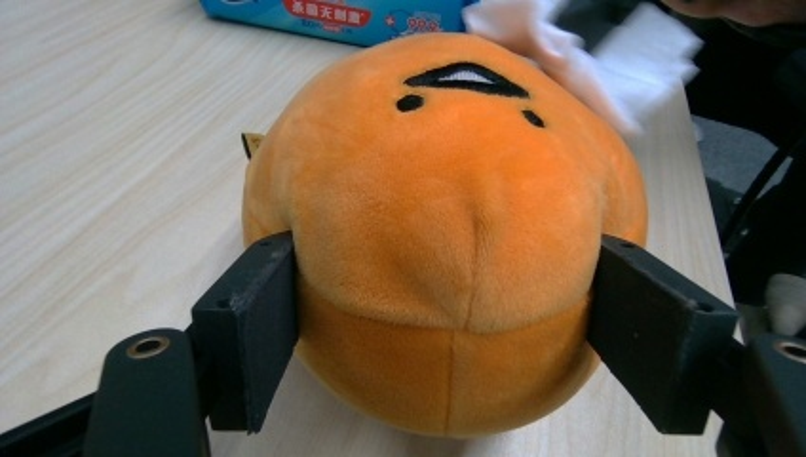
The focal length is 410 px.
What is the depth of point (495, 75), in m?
0.091
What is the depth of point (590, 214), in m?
0.080
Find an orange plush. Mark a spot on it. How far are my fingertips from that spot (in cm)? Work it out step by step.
Where the fingertips would meet: at (438, 256), depth: about 11.4 cm
Orange plush: at (445, 179), depth: about 7.4 cm
Forward = object depth - fingertip depth = 7.4 - 11.4 = -4.0 cm
Right of the fingertips: about -0.2 cm
Down from the fingertips: about -1.6 cm
Total distance = sqrt(forward^2 + right^2 + down^2) = sqrt((-4.0)^2 + (-0.2)^2 + (-1.6)^2) = 4.3 cm
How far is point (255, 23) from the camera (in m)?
0.297
